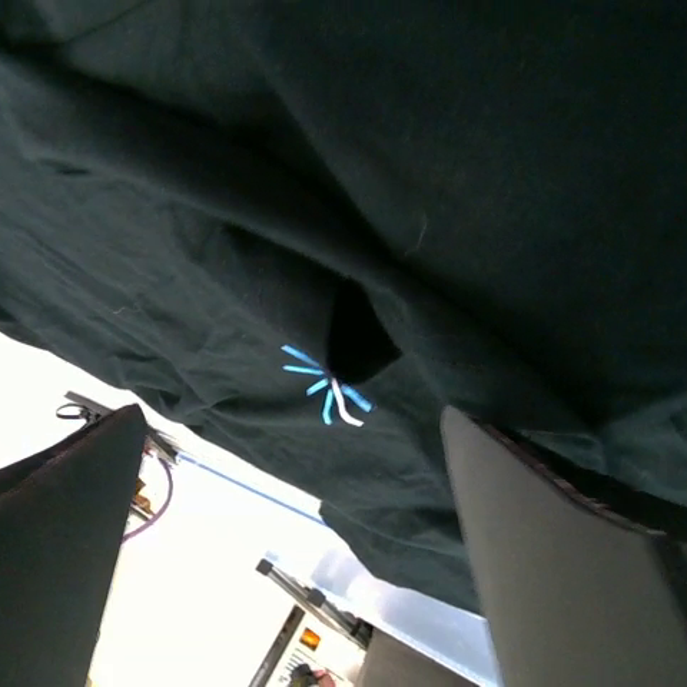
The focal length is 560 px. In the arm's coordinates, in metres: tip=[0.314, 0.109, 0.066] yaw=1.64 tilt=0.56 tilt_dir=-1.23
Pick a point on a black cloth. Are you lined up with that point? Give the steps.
Black cloth: pixel (483, 208)
Spot straight below the gripper: (342, 342)
Error right in the image ~ 0.023 m
Error up in the image ~ 0.062 m
Image right, in the arm's axes = (cos(yaw), sin(yaw)) = (cos(1.64), sin(1.64)) = (-0.069, 0.998)
Image up, in the arm's axes = (-sin(yaw), cos(yaw)) = (-0.998, -0.069)
Move = error right * image right + error up * image up = 0.023 * (-0.069, 0.998) + 0.062 * (-0.998, -0.069) = (-0.063, 0.019) m
Target = tip + move = (0.314, 0.109) + (-0.063, 0.019) = (0.251, 0.128) m
Length of the move = sqrt((-0.063)**2 + 0.019**2) = 0.066 m
Lined up (within 0.02 m)? 0.066 >= 0.02, so no
